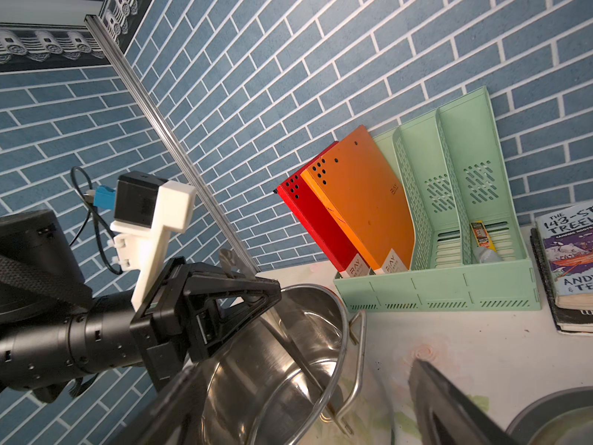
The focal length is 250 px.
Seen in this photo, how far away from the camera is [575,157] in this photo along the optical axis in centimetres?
44.7

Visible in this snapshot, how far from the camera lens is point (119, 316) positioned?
193 millimetres

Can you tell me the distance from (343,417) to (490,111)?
20.66 inches

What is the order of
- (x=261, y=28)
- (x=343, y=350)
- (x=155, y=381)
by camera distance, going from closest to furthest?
1. (x=155, y=381)
2. (x=343, y=350)
3. (x=261, y=28)

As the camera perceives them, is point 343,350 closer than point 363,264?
Yes

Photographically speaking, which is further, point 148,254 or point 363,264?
point 363,264

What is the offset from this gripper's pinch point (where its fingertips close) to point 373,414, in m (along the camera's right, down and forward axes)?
(0.086, 0.151, 0.184)

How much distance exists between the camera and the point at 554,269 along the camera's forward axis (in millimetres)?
363

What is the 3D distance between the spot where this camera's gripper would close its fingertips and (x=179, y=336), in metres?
0.13

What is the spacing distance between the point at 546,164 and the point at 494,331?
32.9cm

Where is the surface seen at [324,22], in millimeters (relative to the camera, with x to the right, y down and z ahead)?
(60, -401, 552)

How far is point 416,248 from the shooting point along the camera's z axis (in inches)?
19.74

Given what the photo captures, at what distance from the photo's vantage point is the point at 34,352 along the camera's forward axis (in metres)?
0.18

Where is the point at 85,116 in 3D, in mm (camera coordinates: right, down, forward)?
(-620, -288, 755)

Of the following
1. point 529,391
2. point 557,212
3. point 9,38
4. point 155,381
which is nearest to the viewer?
point 155,381

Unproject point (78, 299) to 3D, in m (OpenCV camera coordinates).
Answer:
(-0.167, 0.056, 0.192)

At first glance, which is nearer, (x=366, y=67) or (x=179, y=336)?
(x=179, y=336)

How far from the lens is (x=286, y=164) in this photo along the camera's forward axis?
2.557ft

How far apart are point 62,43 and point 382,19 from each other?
0.89m

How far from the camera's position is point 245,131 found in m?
0.78

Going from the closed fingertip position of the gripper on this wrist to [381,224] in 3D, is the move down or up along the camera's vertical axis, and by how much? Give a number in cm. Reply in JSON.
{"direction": "up", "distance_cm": 5.0}

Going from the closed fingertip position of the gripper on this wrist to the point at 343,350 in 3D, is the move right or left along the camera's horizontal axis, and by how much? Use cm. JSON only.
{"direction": "right", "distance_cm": 4.6}

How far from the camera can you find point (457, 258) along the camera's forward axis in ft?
1.67

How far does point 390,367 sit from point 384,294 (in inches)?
5.04

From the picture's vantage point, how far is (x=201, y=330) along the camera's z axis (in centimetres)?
19.9

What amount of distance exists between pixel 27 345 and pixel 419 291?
1.667 ft

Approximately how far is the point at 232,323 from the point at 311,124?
57.1 cm
